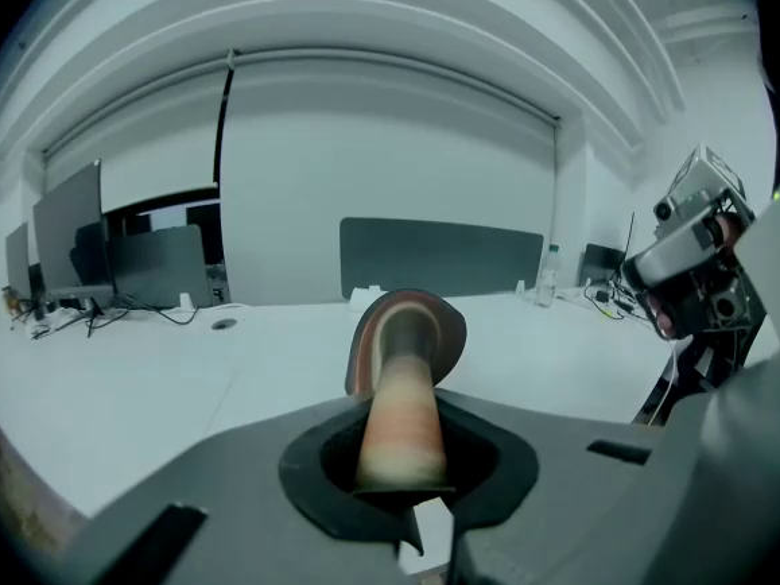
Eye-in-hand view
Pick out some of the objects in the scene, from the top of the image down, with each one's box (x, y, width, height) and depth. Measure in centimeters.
grey desk divider panel: [339, 217, 204, 82]; 63.5 cm
clear plastic bottle: [536, 244, 24, 63]; 60.5 cm

